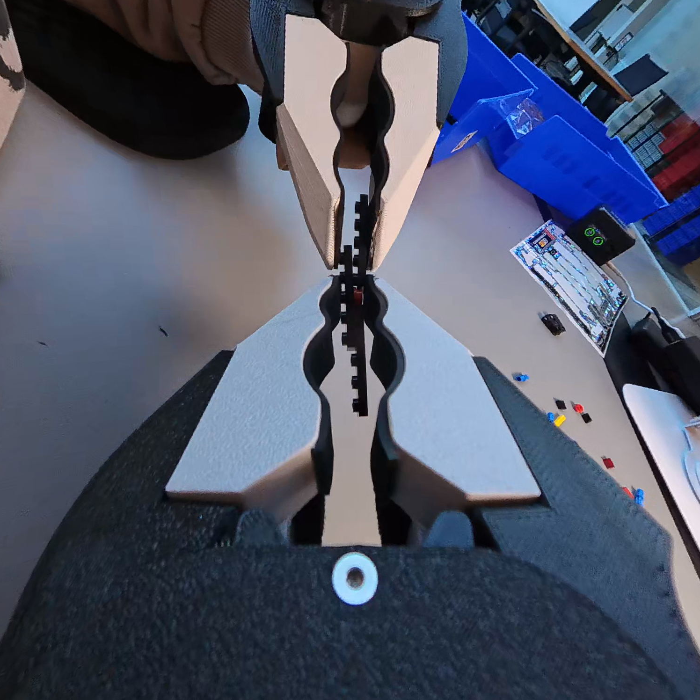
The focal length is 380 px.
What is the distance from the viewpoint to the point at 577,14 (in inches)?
125.39

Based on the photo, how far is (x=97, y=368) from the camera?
16.8cm

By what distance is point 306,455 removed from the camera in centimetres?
7.2

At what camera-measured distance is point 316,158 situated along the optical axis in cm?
13.5

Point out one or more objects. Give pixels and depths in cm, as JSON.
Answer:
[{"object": "instruction booklet", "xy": [574, 279], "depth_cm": 48.4}]

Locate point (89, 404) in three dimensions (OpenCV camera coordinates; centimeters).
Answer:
(-10.6, 2.1, 16.1)

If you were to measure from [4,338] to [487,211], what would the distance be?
0.47 metres

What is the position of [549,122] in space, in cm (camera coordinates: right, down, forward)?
(26.6, -30.4, 46.5)

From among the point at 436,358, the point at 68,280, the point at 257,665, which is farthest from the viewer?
the point at 68,280

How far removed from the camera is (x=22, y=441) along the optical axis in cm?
14.6

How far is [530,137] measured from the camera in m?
0.49

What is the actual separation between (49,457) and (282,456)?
127 millimetres

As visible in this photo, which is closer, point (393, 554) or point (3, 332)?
point (393, 554)

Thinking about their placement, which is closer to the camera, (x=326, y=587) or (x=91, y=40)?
(x=326, y=587)

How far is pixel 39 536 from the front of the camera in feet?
0.45

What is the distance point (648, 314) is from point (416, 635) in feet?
2.22

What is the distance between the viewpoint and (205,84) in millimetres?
262
